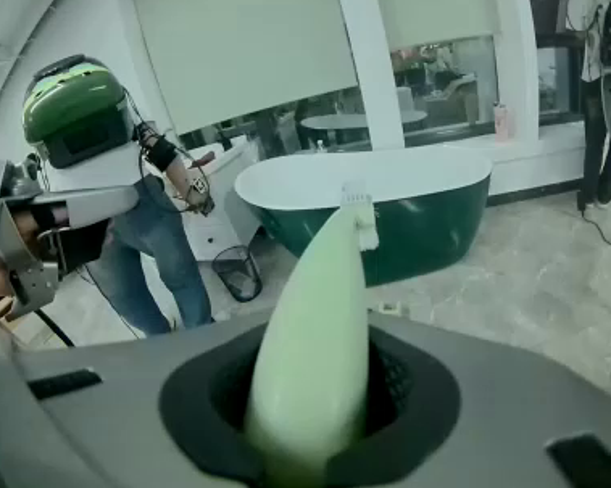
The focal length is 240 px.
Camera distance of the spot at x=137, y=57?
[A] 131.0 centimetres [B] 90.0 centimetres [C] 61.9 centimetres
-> A
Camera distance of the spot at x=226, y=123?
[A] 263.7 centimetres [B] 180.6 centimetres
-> B
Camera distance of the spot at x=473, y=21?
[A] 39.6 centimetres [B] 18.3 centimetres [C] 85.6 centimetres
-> C
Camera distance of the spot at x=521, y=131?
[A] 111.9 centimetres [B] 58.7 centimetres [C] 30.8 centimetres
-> A
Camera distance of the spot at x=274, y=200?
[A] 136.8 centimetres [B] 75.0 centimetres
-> A
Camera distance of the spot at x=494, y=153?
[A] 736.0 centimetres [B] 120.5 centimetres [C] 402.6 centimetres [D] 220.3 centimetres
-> B
